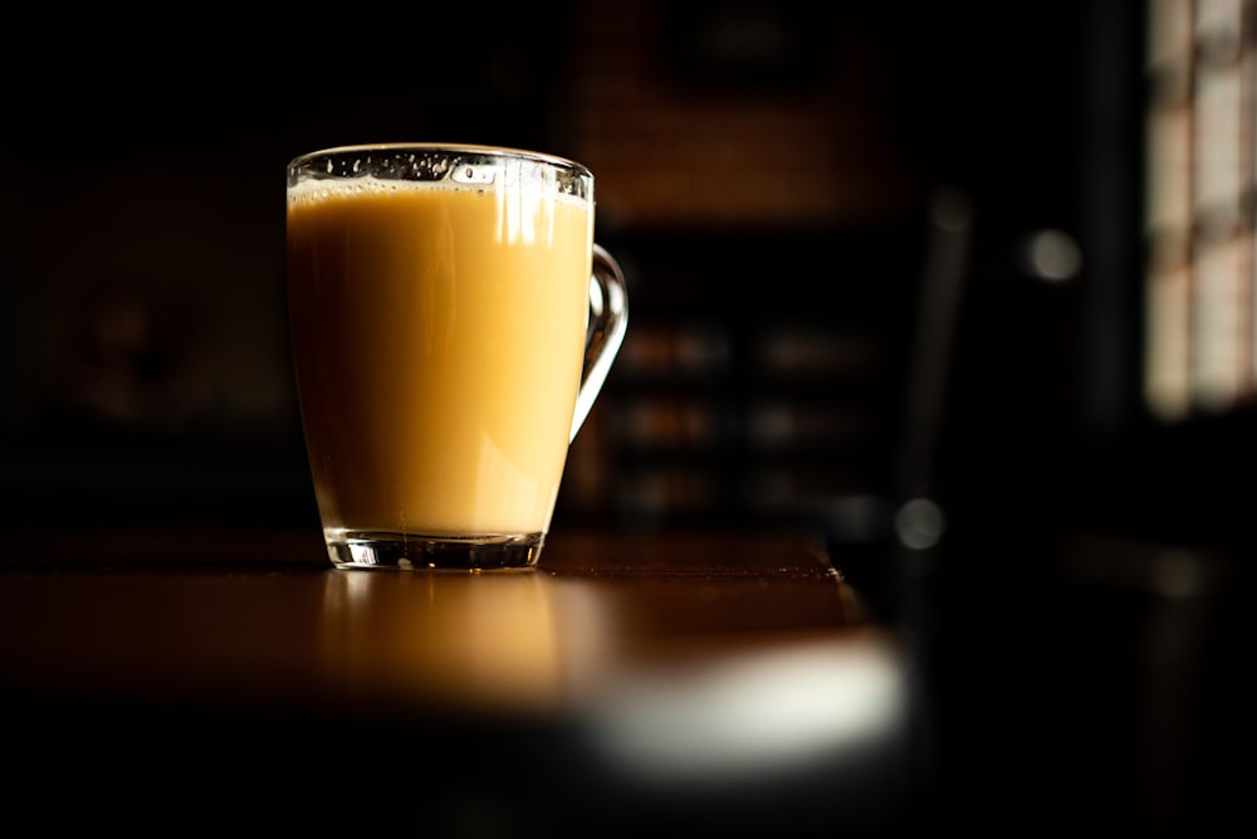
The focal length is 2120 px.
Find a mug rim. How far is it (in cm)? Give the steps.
Position in the image: (444, 147)
Endpoints: (293, 157), (592, 172)
Size in pixels = sqrt((592 - 293)^2 + (172 - 157)^2) = 299 px
Physical size ≈ 7.7 cm
Depth = focal length * physical size / size in pixels = 2120 * 7.7 / 299 = 54.6 cm
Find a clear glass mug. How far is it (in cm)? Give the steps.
Position in the image: (445, 347)
Endpoints: (438, 566), (453, 147)
Size in pixels = sqrt((453 - 438)^2 + (566 - 147)^2) = 419 px
Physical size ≈ 10.6 cm
Depth = focal length * physical size / size in pixels = 2120 * 10.6 / 419 = 53.6 cm
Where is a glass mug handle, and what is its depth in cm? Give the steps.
Position in the image: (601, 330)
Endpoints: (573, 438), (611, 257)
Size in pixels = sqrt((611 - 573)^2 + (438 - 257)^2) = 185 px
Physical size ≈ 5.2 cm
Depth = focal length * physical size / size in pixels = 2120 * 5.2 / 185 = 59.6 cm
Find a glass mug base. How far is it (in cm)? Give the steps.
Position in the image: (434, 551)
Endpoints: (328, 549), (539, 551)
Size in pixels = sqrt((539 - 328)^2 + (551 - 549)^2) = 211 px
Physical size ≈ 5.3 cm
Depth = focal length * physical size / size in pixels = 2120 * 5.3 / 211 = 53.3 cm
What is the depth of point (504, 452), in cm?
54.4
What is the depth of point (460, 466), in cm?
53.7
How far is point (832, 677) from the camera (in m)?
0.317
